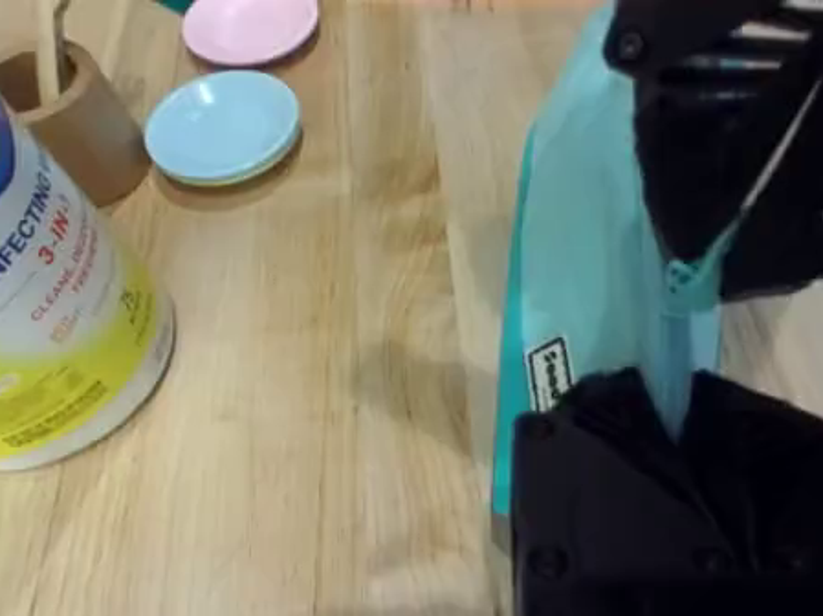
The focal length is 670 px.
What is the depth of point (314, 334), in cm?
30.1
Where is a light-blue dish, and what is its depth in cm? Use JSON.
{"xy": [222, 125], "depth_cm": 35.2}
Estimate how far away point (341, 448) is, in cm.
27.5
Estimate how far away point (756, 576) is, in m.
0.112
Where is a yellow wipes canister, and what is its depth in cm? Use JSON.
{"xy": [22, 275], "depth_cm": 21.1}
